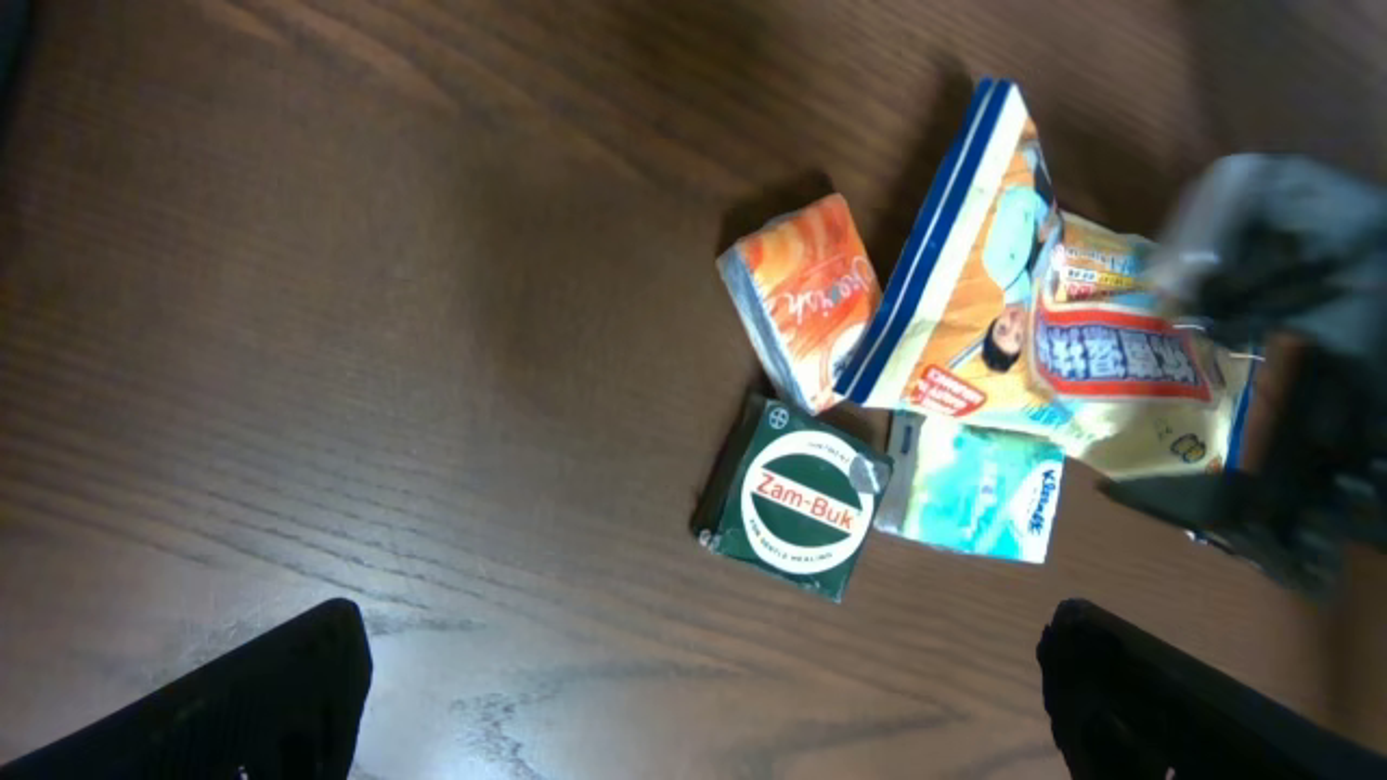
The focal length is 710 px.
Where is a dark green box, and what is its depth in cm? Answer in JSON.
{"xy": [796, 486], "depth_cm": 27.3}
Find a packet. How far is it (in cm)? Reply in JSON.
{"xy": [796, 271], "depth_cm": 26.5}
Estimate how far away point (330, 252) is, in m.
0.250
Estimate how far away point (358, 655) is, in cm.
9.4
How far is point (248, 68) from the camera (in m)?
0.242
